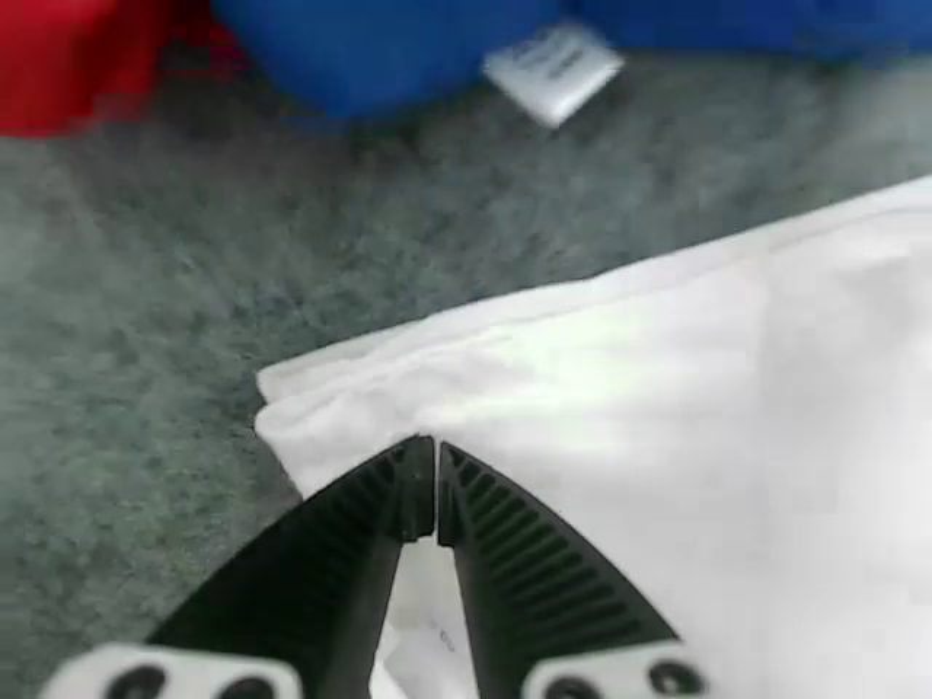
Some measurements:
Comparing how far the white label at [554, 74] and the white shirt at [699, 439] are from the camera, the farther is the white shirt.
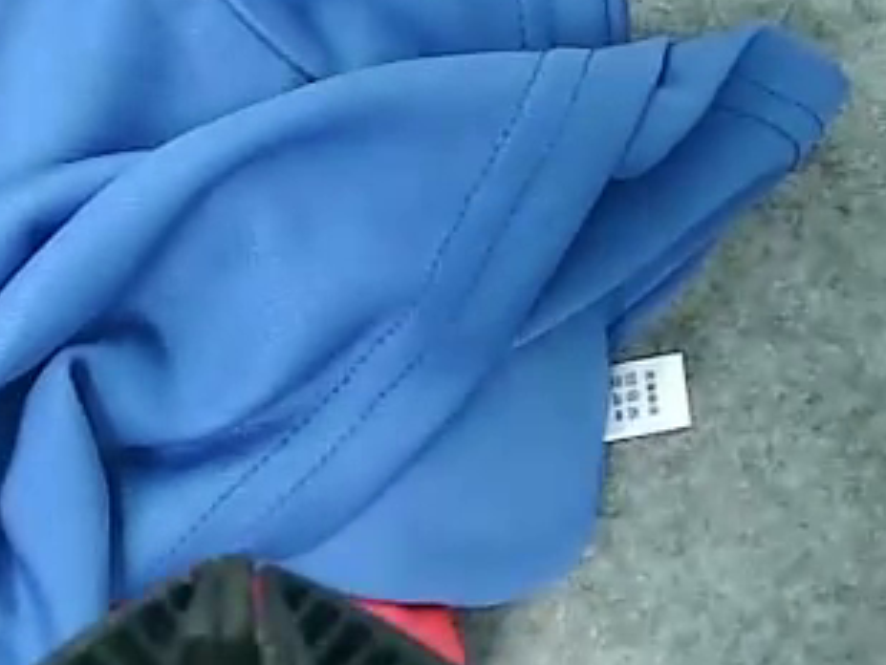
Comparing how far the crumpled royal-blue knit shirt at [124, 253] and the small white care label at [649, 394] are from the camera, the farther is the small white care label.
